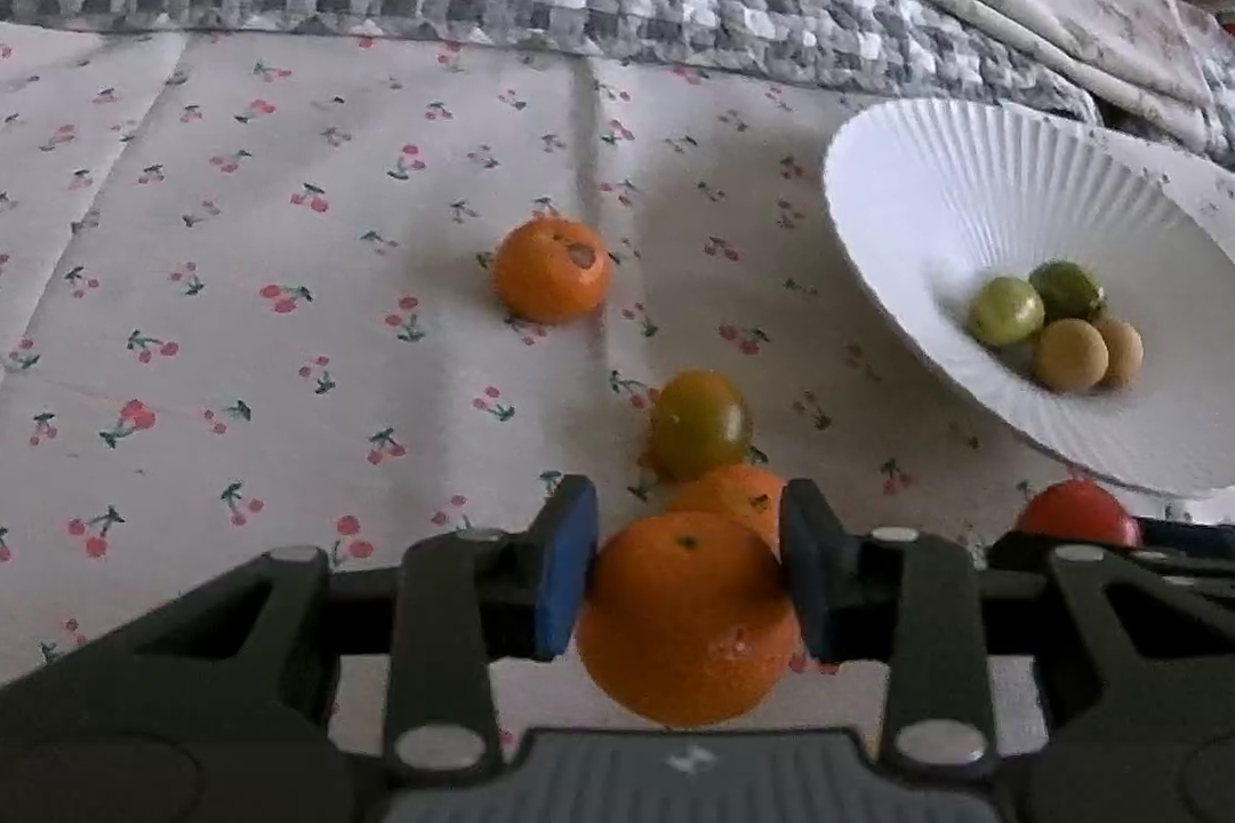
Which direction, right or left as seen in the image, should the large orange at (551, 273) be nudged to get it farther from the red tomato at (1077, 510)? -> left
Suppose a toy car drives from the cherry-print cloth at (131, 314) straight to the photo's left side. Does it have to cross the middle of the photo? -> no
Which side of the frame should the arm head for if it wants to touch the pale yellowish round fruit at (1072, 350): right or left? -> right
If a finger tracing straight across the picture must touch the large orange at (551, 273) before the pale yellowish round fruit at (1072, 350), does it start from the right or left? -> left
